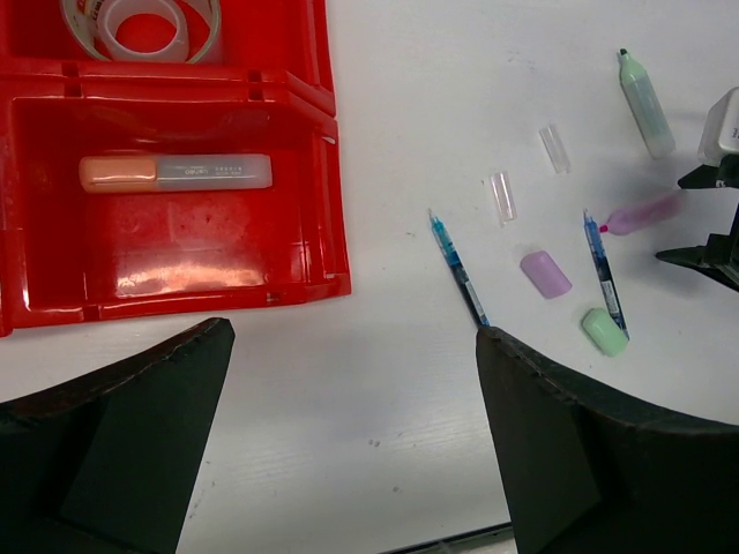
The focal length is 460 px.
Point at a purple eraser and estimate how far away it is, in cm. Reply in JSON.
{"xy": [544, 275], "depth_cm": 36.8}
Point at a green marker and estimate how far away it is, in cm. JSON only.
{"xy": [643, 104], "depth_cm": 40.6}
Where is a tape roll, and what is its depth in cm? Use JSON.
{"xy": [146, 23], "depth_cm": 29.8}
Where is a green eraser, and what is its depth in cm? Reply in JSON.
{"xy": [605, 331], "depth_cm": 38.2}
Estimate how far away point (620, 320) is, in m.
0.400
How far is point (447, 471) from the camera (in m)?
0.354
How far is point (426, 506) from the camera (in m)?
0.349
